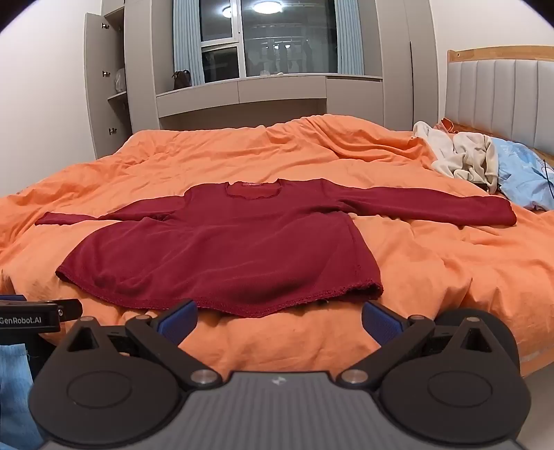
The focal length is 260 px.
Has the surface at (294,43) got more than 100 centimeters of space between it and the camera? Yep
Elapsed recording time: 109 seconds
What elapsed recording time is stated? The stated elapsed recording time is 109 seconds.
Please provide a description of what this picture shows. A dark red, long-sleeved garment lies spread out on a bed with orange covers, in front of a window and grey cabinets, with dark gripper parts visible in the foreground.
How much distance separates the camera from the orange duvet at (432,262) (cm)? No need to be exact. Somewhere near 25 centimeters.
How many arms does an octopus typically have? An octopus typically has eight arms.
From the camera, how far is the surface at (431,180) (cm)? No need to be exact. Around 59 centimeters.
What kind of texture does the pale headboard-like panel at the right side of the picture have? Padded, with vertical channels
